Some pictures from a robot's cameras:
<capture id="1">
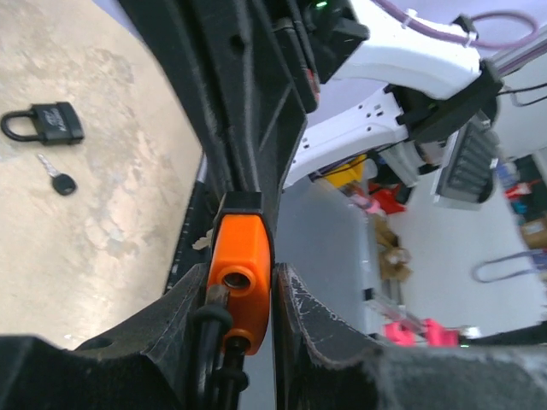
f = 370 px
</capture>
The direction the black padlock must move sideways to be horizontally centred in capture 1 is right.
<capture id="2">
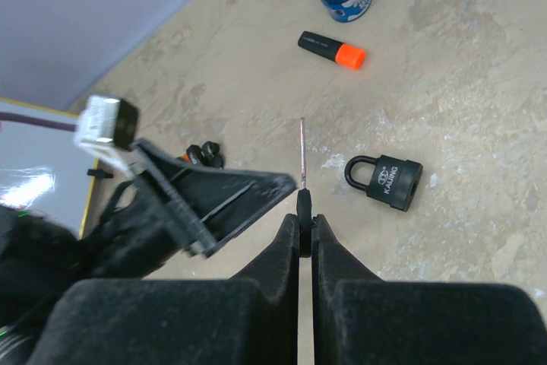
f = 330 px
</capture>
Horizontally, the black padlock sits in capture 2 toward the right.
